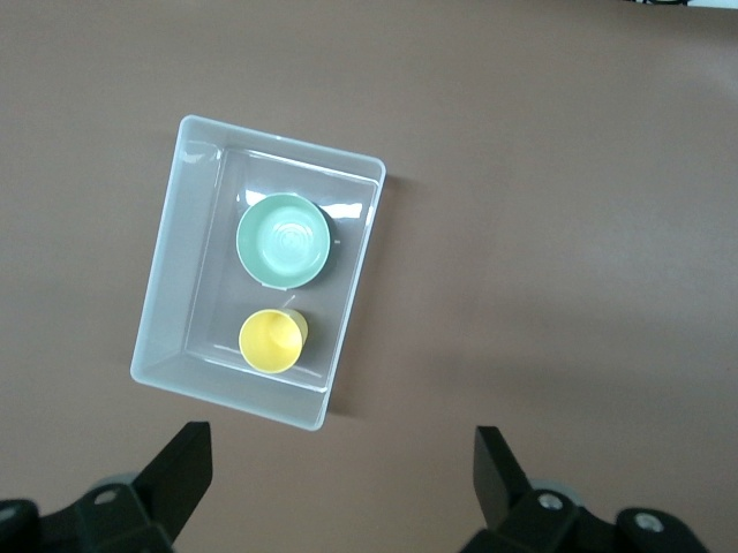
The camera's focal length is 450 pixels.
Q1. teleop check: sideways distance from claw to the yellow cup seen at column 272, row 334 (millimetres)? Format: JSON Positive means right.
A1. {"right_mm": -115}

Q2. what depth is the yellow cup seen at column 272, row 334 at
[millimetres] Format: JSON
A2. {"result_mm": 560}

